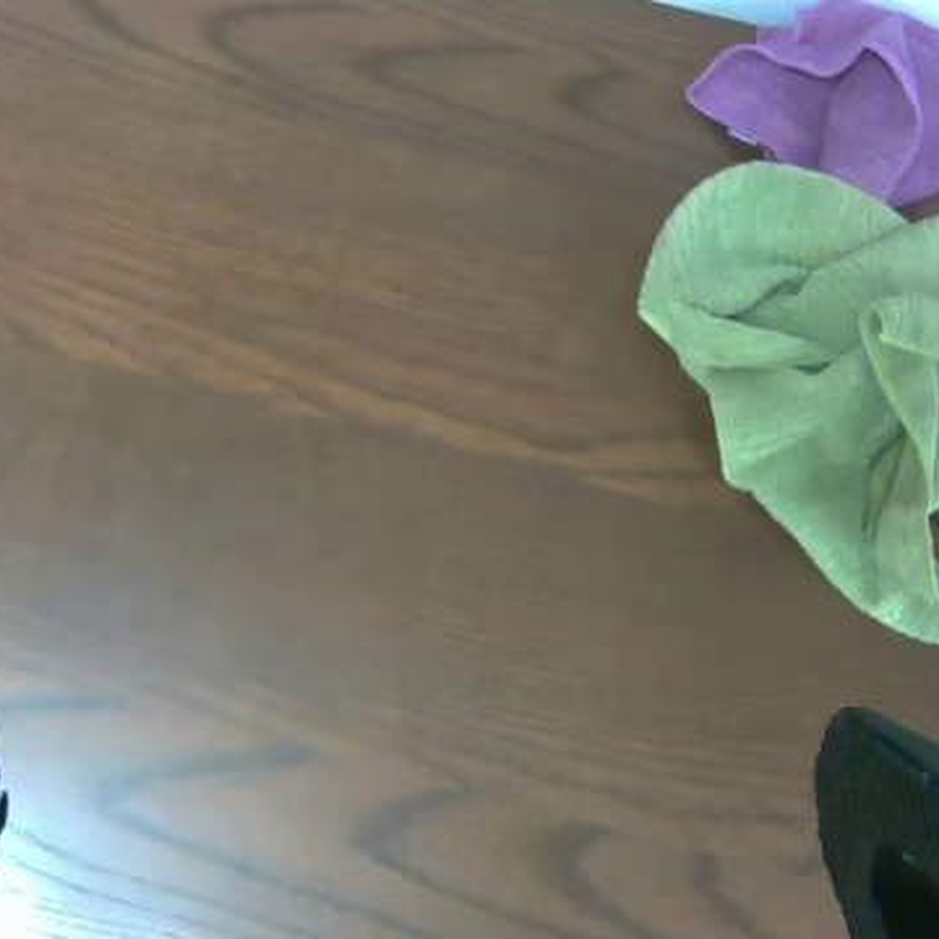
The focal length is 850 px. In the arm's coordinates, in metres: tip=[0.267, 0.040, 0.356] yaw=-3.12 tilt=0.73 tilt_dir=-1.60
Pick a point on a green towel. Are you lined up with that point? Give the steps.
Green towel: pixel (909, 405)
Going straight down, the gripper lands at: (369, 737)
Offset right in the image ≈ 0.274 m
Offset up in the image ≈ 0.162 m
Image right, in the arm's axes = (cos(yaw), sin(yaw)) = (cos(-3.12), sin(-3.12)) = (-1.000, -0.022)
Image up, in the arm's axes = (-sin(yaw), cos(yaw)) = (0.022, -1.000)
Move = offset right * image right + offset up * image up = 0.274 * (-1.000, -0.022) + 0.162 * (0.022, -1.000) = (-0.270, -0.168) m
New position = tip + move = (0.267, 0.040) + (-0.270, -0.168) = (-0.003, -0.128) m
Distance to move = sqrt((-0.270)^2 + (-0.168)^2) = 0.318 m
Lined up (within 0.02 m)? 0.318 >= 0.02, so no
